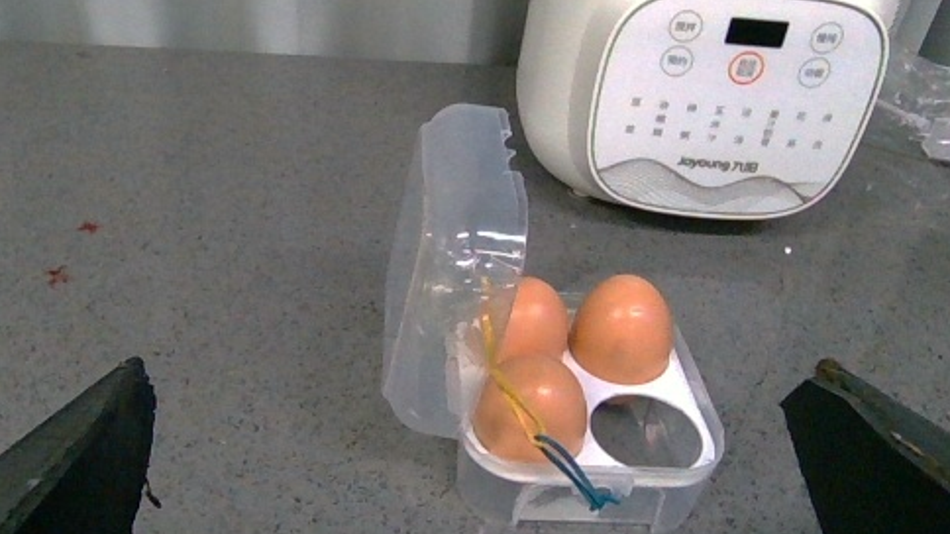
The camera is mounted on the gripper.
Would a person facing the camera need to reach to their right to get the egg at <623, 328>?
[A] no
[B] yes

A

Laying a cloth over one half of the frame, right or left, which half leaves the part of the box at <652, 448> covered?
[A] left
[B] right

B

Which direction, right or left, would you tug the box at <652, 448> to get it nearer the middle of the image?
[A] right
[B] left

B

